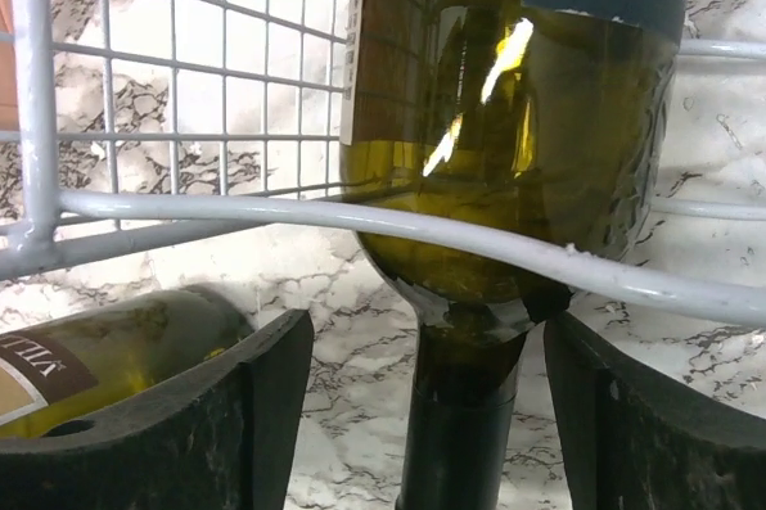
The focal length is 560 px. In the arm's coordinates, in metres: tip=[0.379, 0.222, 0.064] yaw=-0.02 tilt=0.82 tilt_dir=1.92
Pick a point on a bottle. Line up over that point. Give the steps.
Bottle: at (3, 387)
Where the gripper would land: (430, 323)
Offset right in the image ≈ -0.103 m
Offset up in the image ≈ -0.015 m
Image right, in the arm's axes = (cos(yaw), sin(yaw)) = (cos(-0.02), sin(-0.02)) = (1.000, -0.020)
Image up, in the arm's axes = (-sin(yaw), cos(yaw)) = (0.020, 1.000)
Move = offset right · image right + offset up · image up = -0.103 · (1.000, -0.020) + (-0.015) · (0.020, 1.000) = (-0.103, -0.013) m
New position = tip + move = (0.379, 0.222) + (-0.103, -0.013) = (0.276, 0.209) m
Distance to move = √((-0.103)² + (-0.013)²) = 0.104 m
Lined up before the move (within 0.02 m)? 0.104 ≥ 0.02, so no
